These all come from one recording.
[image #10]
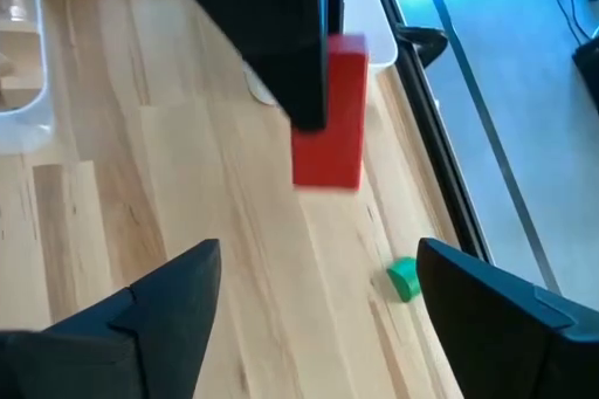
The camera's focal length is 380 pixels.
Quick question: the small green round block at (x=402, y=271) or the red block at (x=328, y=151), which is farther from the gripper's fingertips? small green round block
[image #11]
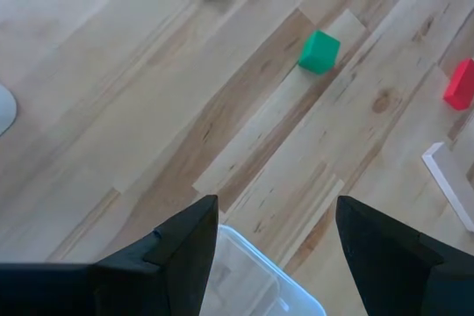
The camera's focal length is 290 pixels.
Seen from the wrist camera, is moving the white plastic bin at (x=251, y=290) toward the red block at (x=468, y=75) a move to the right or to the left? right
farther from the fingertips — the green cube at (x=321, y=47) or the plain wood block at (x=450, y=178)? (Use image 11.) plain wood block
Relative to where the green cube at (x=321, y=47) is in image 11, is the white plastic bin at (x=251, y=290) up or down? down
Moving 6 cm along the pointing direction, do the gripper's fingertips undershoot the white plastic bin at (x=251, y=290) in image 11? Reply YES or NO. YES.
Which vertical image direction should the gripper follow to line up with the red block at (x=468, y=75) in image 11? up
